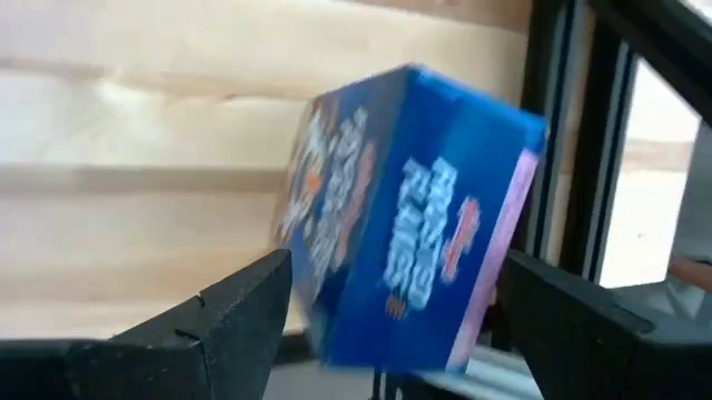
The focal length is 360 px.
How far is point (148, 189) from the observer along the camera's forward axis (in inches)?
6.95

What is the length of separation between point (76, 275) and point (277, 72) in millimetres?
140

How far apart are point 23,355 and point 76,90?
6.66 inches

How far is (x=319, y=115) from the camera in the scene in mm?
153

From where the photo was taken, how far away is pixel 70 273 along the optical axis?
17.2cm

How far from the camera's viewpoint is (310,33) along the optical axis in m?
0.188

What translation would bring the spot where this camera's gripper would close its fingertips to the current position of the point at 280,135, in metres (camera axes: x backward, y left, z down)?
(-0.084, 0.054, -0.054)

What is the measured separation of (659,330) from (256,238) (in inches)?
6.97

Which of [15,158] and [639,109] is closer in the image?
[15,158]

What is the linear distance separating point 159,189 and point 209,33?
0.261 feet

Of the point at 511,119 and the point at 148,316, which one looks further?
the point at 148,316

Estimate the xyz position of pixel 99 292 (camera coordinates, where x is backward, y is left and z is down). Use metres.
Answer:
(-0.178, 0.131, 0.045)

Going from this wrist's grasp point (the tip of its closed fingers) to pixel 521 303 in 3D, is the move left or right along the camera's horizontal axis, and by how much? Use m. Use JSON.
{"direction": "right", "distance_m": 0.029}

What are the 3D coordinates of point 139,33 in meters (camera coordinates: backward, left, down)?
(-0.163, 0.101, -0.076)

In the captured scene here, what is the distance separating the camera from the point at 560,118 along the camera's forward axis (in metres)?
0.230

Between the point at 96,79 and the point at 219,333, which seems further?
the point at 96,79

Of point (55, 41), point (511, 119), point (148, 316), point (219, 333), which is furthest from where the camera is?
point (148, 316)

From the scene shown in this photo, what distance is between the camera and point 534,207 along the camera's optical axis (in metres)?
0.239

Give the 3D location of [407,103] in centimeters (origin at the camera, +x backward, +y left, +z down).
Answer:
(-8.1, -1.0, -2.2)

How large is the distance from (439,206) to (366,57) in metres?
0.138

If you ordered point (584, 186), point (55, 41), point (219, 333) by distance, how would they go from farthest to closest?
point (584, 186) → point (55, 41) → point (219, 333)

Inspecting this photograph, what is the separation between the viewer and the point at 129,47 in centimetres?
16.2

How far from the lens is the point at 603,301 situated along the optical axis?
7.0cm

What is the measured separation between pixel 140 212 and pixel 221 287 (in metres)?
0.128

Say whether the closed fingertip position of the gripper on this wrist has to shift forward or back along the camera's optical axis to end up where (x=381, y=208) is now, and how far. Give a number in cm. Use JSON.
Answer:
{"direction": "back", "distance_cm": 2.3}

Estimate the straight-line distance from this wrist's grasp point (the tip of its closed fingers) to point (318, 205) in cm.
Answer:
3.4

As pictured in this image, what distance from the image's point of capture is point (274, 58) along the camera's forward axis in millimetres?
184
